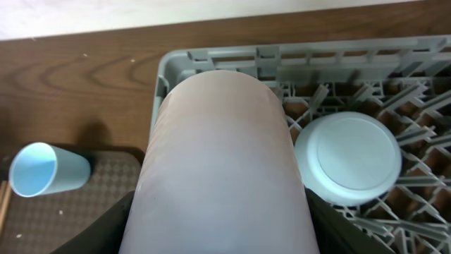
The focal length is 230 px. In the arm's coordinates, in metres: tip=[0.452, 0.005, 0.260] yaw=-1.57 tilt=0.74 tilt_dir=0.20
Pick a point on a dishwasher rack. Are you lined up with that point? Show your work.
Dishwasher rack: pixel (423, 53)
Going straight down, the gripper lands at: (222, 209)
Gap right in the picture ≈ 0.220 m
Gap up in the picture ≈ 0.178 m
Picture right, in the arm's axes = (cos(yaw), sin(yaw)) = (cos(-1.57), sin(-1.57)) = (0.001, -1.000)
Picture up, in the arm's axes = (-sin(yaw), cos(yaw)) = (1.000, 0.001)
Move = gap right × picture right + gap up × picture up = 0.220 × (0.001, -1.000) + 0.178 × (1.000, 0.001) = (0.178, -0.220) m
Target = tip + move = (0.452, 0.005) + (0.178, -0.220) = (0.630, -0.215) m
Length of the move = √(0.178² + (-0.220)²) = 0.283 m
Lined up (within 0.02 m)? 0.283 ≥ 0.02, so no
